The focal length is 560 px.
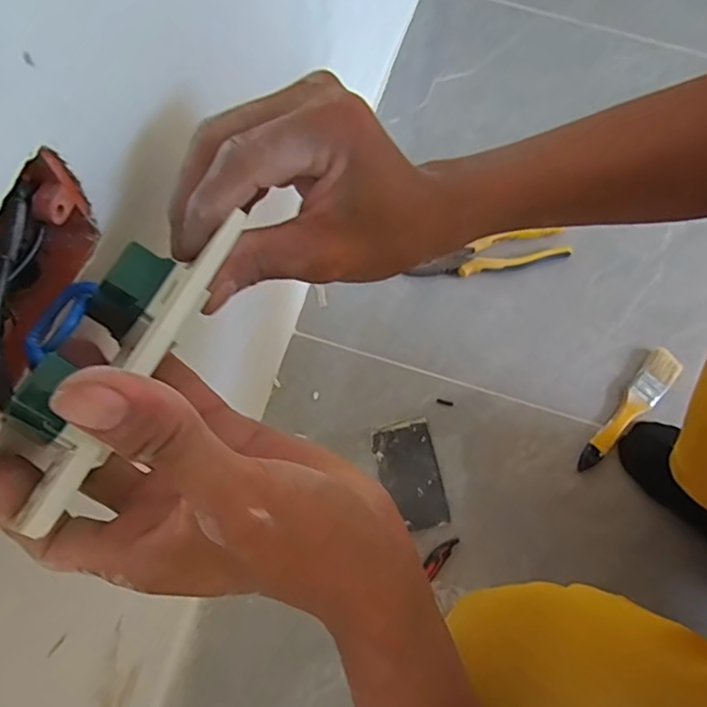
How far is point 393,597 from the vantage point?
18.9cm

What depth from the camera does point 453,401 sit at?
67.1cm

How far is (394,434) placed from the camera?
0.65 metres

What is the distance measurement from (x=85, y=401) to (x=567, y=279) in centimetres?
65.9

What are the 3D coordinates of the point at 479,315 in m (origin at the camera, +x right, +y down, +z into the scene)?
(0.154, -0.046, 0.688)

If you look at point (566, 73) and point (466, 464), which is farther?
point (566, 73)

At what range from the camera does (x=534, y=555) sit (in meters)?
0.62

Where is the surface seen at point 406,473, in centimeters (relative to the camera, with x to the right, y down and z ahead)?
(6.0, 13.6, 63.7)

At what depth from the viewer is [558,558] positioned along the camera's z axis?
62.5cm

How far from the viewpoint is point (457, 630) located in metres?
0.28

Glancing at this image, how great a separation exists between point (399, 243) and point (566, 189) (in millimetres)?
102

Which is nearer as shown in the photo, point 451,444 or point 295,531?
point 295,531

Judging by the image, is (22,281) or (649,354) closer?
(22,281)

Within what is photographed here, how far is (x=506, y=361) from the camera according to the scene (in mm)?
685

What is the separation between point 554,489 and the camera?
645 mm

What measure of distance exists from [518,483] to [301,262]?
0.51 meters

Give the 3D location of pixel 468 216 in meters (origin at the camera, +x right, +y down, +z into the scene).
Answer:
(0.052, -0.062, 0.256)

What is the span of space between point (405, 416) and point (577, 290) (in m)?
0.27

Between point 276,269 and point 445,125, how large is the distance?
657 millimetres

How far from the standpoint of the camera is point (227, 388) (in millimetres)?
646

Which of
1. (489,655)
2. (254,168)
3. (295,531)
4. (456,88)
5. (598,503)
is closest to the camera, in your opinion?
(295,531)

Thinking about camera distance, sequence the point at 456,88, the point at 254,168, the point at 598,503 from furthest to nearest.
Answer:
the point at 456,88 → the point at 598,503 → the point at 254,168

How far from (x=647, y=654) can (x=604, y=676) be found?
1.51 inches
